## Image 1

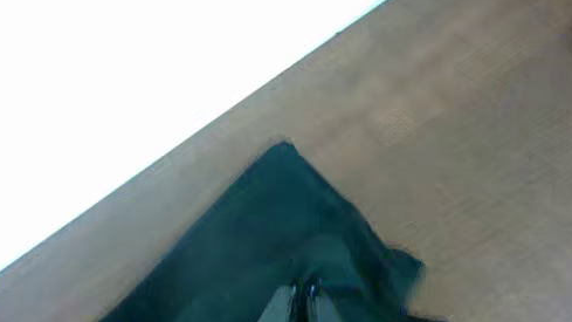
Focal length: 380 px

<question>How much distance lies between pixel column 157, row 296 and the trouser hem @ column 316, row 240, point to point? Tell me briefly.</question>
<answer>roughly 5.8 inches</answer>
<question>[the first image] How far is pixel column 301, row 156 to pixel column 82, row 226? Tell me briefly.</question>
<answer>Approximately 9.9 inches.</answer>
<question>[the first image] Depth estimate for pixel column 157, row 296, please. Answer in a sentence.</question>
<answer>I'd estimate 12.5 inches.</answer>
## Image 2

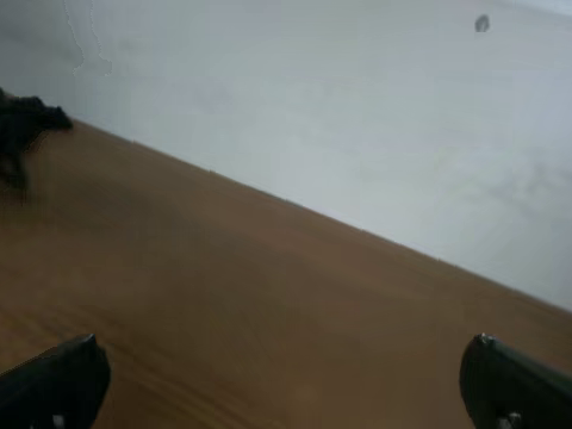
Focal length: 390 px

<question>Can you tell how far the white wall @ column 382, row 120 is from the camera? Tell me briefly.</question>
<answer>Looks like 22.7 inches.</answer>
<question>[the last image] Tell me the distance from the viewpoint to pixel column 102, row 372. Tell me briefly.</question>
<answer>Around 3.8 inches.</answer>
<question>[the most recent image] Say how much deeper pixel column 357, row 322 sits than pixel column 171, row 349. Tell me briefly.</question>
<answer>Roughly 3.7 inches farther from the camera.</answer>
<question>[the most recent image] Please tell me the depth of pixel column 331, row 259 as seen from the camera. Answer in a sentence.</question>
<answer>The depth is 21.8 inches.</answer>
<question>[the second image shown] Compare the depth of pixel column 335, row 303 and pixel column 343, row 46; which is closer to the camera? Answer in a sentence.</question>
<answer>Pixel column 335, row 303 is closer.</answer>
